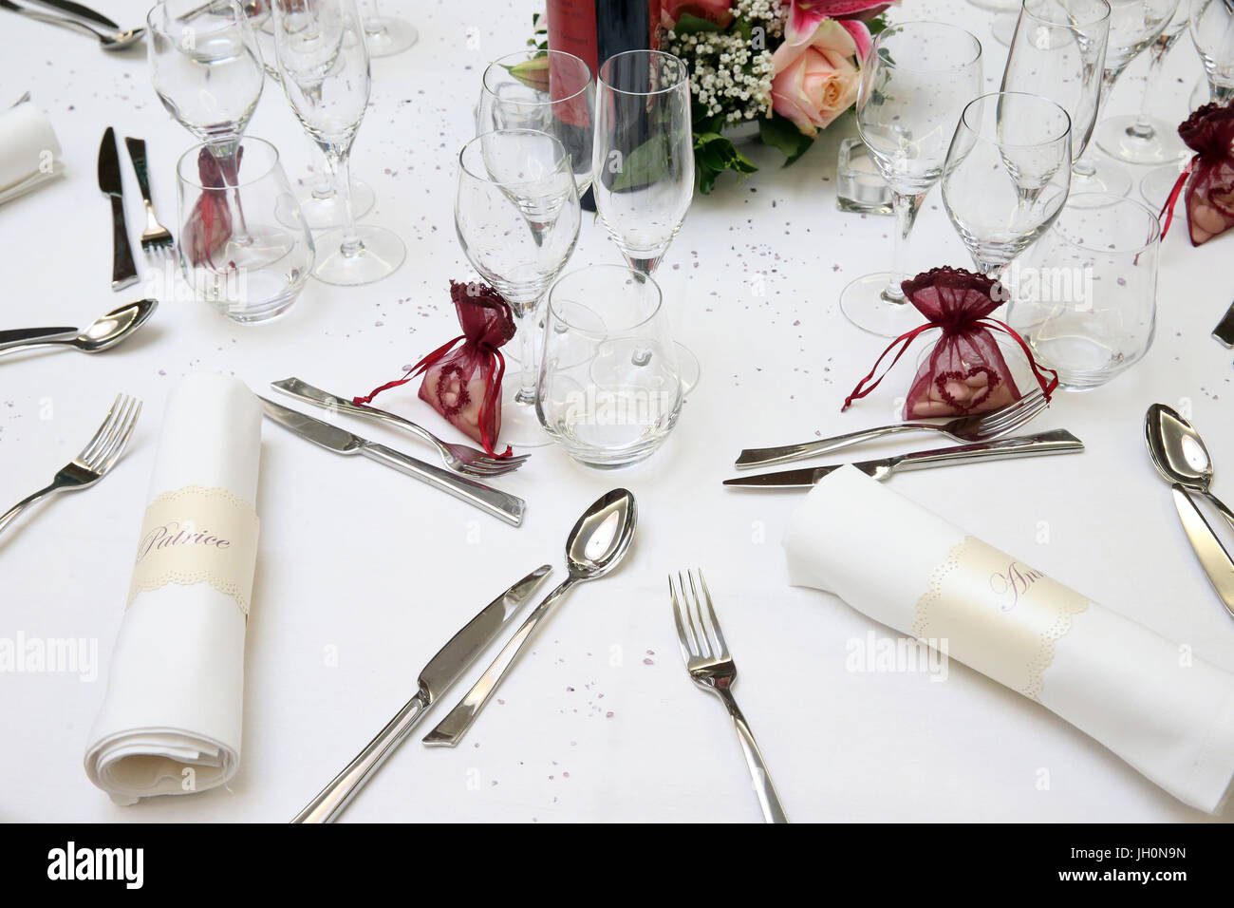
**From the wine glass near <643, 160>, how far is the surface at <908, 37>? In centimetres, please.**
approx 19.0 centimetres

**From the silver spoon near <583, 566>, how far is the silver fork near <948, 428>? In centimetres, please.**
approx 22.5 centimetres

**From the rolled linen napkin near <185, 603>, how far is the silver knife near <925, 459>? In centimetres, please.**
approx 39.6 centimetres

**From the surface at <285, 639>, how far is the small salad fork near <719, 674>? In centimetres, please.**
approx 21.8 centimetres

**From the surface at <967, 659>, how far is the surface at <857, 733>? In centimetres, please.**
approx 6.5 centimetres

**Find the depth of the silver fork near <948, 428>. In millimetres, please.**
The silver fork near <948, 428> sits about 864 millimetres away.

